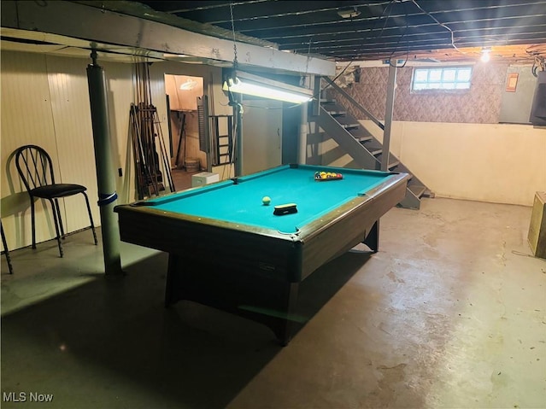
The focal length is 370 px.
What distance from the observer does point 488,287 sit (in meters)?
3.19

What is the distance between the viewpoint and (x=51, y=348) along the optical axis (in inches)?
91.2

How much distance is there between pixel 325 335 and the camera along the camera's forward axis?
8.18ft

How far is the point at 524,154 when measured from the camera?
5.72 metres

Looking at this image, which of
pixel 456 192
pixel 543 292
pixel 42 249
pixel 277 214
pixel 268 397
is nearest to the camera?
pixel 268 397

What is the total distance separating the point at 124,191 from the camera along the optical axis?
4963 millimetres

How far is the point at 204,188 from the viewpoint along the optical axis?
3122 mm

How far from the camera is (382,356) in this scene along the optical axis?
2287mm

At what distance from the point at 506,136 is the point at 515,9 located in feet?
12.0

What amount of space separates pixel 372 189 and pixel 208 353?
1838 millimetres

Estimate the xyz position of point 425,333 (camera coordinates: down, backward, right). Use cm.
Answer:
(88, -254, 103)

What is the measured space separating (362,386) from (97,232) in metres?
3.59

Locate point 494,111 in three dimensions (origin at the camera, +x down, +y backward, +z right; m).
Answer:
(-1.45, -5.83, 3.46)

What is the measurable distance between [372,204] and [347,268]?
90cm

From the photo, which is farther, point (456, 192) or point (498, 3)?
point (456, 192)

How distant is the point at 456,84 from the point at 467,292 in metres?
4.20

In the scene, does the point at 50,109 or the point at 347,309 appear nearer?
the point at 347,309

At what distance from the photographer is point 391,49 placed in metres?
4.75

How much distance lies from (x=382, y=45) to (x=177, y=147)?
5.25 metres

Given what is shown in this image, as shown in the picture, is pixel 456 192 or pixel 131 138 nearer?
pixel 131 138

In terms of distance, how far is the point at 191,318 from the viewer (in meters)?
2.68

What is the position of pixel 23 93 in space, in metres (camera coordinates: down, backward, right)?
(-1.10, -3.70, -2.47)

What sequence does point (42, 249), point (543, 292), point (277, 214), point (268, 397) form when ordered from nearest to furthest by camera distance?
point (268, 397) < point (277, 214) < point (543, 292) < point (42, 249)
